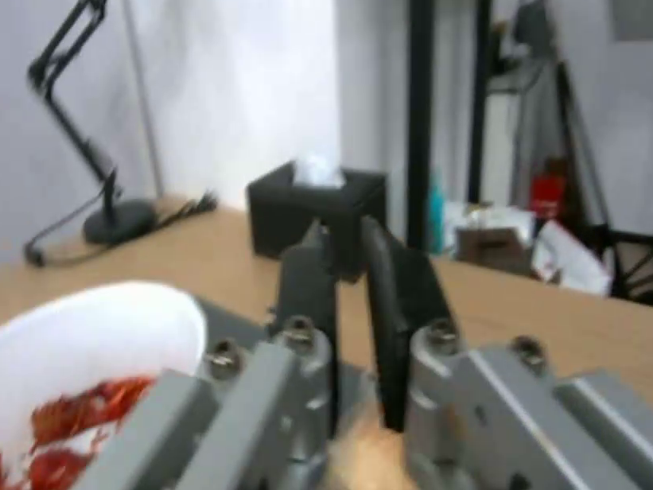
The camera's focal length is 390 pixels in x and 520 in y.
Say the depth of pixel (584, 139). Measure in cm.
224.0 cm

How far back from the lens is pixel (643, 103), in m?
2.113 m

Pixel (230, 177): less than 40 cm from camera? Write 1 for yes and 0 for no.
0

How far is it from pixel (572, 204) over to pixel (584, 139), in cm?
30.1 cm

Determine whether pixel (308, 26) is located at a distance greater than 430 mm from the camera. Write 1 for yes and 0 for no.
1

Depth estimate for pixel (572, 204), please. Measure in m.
2.207 m

